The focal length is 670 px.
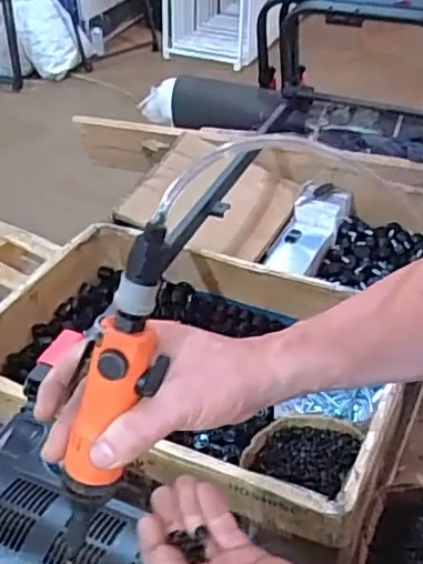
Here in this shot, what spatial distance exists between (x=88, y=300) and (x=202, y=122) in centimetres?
52.5

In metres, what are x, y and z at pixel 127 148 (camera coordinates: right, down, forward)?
(-0.174, -0.278, 1.385)

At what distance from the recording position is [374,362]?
47.5 centimetres

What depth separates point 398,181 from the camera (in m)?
1.17

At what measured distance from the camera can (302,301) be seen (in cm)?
94.3

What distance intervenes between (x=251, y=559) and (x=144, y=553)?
0.08 metres

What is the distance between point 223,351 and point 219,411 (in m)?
0.04

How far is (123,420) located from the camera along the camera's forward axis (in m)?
0.43

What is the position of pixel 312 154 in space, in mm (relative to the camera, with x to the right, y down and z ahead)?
(185, -232, 1209)

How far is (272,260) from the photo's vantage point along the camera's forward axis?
3.728 feet

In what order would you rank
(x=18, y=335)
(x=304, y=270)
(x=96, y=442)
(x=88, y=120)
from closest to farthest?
(x=96, y=442) < (x=18, y=335) < (x=304, y=270) < (x=88, y=120)

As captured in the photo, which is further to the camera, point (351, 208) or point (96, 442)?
point (351, 208)

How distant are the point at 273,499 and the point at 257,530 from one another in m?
0.06

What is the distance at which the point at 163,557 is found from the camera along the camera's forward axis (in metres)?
0.48

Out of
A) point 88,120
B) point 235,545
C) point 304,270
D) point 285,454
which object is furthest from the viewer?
point 88,120

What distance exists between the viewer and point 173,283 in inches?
41.42

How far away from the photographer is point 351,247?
1175 mm

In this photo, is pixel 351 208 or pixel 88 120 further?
pixel 88 120

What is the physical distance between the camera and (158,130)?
1309 mm

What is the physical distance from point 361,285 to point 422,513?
1.338 feet

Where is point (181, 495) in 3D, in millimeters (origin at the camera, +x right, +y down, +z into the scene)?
(-23, 167, 522)

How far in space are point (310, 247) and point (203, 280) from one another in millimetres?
253
